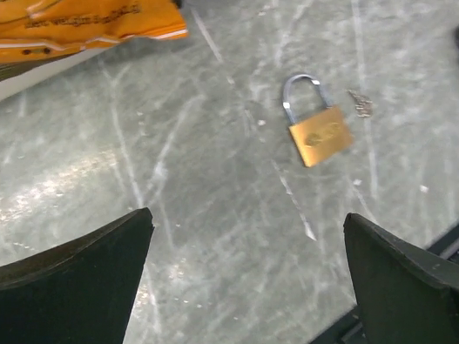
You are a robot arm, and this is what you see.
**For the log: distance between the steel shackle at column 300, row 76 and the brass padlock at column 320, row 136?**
7.4 cm

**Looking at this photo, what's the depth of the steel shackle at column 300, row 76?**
39.4 cm

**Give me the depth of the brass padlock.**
39.1 cm

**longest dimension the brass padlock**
10.2 cm

